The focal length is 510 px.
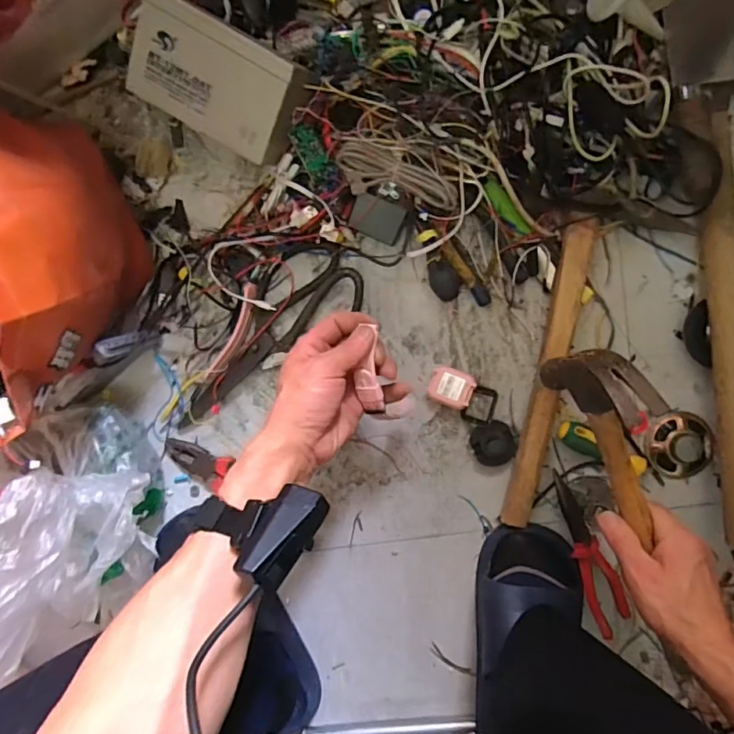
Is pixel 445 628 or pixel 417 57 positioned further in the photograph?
pixel 445 628

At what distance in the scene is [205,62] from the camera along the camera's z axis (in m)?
0.495

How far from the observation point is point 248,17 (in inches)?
20.58

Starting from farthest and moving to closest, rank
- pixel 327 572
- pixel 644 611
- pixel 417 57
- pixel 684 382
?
pixel 327 572 > pixel 684 382 > pixel 417 57 > pixel 644 611

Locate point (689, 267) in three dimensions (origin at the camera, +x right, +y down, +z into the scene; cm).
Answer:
(34.6, -10.6, 52.4)

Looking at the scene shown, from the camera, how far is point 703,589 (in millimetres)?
375

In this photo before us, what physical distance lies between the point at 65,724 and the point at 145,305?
0.415 meters

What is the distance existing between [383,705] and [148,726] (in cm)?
39.5

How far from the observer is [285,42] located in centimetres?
53.9

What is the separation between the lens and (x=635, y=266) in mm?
533

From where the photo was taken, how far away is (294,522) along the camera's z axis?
33.9 cm

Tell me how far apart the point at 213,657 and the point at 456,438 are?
0.334 metres

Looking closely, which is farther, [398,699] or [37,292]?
[398,699]

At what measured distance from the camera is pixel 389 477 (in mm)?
579

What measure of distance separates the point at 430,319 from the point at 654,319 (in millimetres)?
246

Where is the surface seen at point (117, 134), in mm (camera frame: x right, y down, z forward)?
(-272, -255, 591)

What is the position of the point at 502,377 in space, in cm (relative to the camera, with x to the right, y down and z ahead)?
(15.1, 1.2, 55.4)

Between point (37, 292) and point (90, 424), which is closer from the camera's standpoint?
point (37, 292)

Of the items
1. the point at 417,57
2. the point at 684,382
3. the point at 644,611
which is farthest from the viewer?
the point at 684,382

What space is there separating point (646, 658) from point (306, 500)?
481mm

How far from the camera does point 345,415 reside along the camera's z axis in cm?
44.5

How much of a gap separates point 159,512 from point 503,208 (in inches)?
20.08

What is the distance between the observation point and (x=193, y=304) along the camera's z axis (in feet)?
1.913
